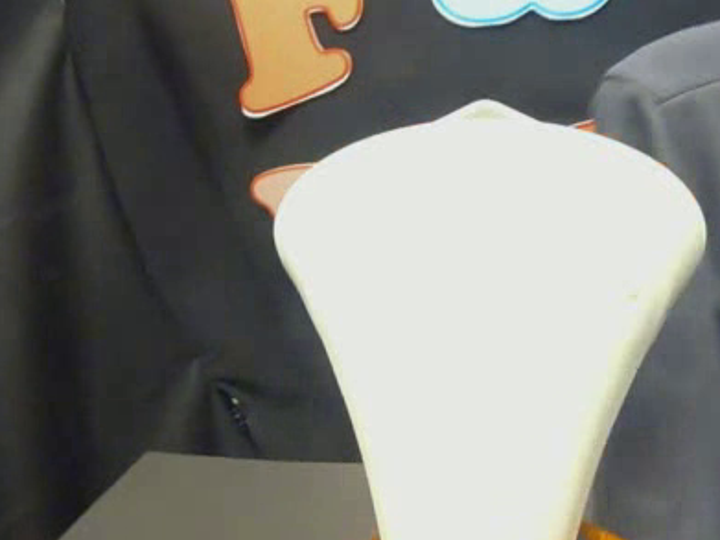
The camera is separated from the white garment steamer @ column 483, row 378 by 11 cm.
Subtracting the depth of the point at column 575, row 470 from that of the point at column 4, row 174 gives 65 cm.
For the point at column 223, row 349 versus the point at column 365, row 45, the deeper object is the point at column 223, row 349.
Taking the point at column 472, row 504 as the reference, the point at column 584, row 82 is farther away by 60 cm.
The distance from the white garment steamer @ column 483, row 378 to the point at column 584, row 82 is 72 cm.
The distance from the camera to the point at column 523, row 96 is 74 cm.
